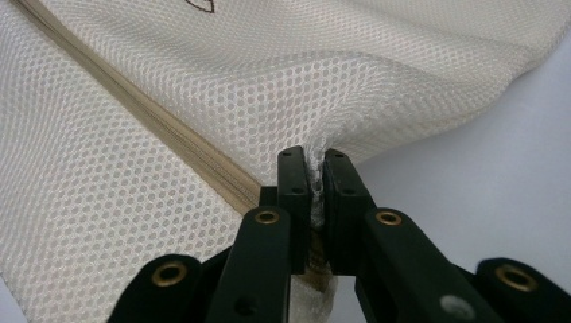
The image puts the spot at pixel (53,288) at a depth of 94 mm.
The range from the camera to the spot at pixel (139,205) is 108 mm.
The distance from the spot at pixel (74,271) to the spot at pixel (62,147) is 64 mm.
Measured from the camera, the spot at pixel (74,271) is 96 mm away.
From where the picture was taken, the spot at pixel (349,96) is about 113 mm away.
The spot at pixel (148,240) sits 100 mm from the camera.
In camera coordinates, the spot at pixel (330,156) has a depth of 95 mm.
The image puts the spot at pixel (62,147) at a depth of 132 mm.
